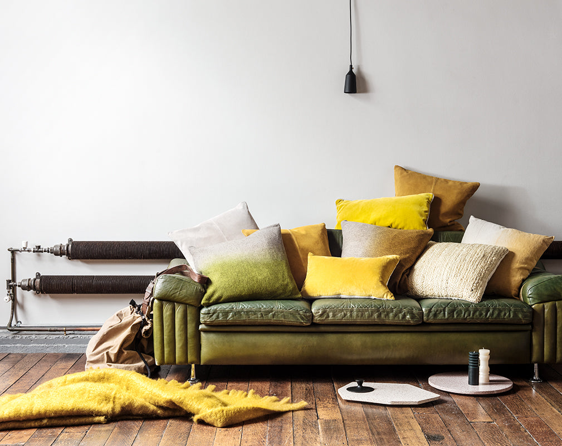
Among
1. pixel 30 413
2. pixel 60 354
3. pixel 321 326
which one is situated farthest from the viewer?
pixel 60 354

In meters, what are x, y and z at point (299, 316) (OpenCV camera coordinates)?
(0.10, 0.52, 3.08)

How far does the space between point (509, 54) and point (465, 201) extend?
3.72ft

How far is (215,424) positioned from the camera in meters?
2.57

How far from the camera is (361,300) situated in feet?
10.4

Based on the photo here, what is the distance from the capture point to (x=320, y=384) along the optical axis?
312cm

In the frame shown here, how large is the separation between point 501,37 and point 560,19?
446mm

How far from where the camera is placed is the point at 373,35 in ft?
13.2

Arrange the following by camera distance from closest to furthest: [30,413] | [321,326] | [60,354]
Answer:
1. [30,413]
2. [321,326]
3. [60,354]

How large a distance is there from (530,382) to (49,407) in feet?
8.37

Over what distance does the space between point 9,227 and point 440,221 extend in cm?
312

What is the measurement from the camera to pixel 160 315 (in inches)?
123

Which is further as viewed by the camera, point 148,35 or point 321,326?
point 148,35

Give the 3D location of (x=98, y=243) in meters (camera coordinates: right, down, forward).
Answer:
(-1.32, 0.15, 4.03)

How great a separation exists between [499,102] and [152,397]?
3128 millimetres

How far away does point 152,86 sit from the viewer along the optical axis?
4047 mm

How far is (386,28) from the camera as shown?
404 cm

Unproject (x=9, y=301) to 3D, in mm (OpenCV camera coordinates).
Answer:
(-1994, 574, 4086)

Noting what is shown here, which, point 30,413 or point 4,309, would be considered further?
point 4,309

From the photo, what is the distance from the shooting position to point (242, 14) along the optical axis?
13.2ft

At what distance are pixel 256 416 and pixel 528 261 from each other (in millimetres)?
1879

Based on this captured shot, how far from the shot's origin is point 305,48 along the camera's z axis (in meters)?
4.04
